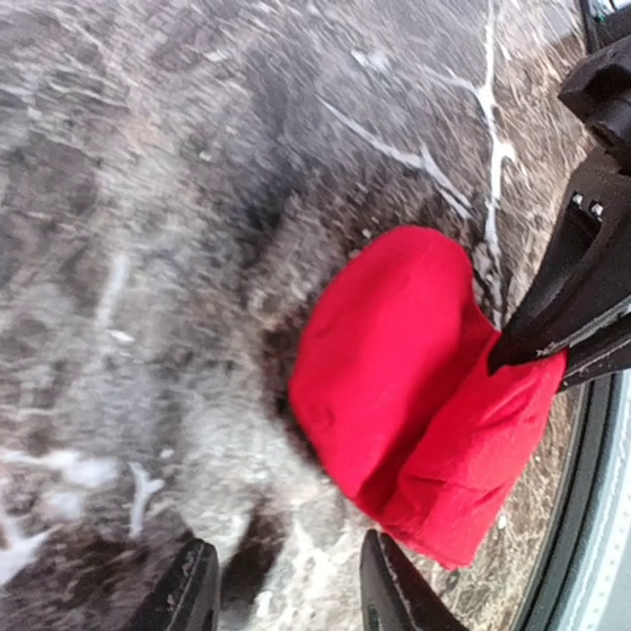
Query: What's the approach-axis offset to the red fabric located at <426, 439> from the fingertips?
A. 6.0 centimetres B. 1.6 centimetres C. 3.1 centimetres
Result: C
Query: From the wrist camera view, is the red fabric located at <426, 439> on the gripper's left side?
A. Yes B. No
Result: B
